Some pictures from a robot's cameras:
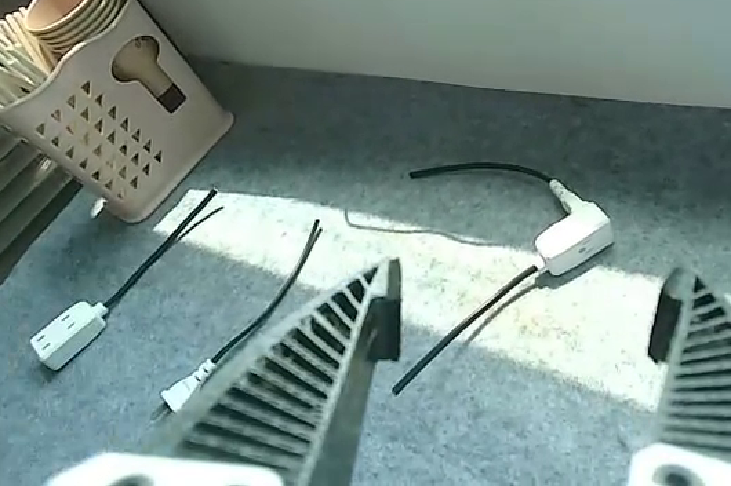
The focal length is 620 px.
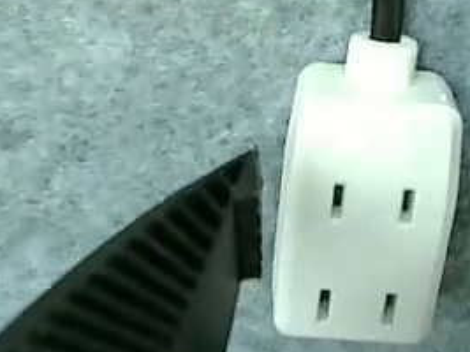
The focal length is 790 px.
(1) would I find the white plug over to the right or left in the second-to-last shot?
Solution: left
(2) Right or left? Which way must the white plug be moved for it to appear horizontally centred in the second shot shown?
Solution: left
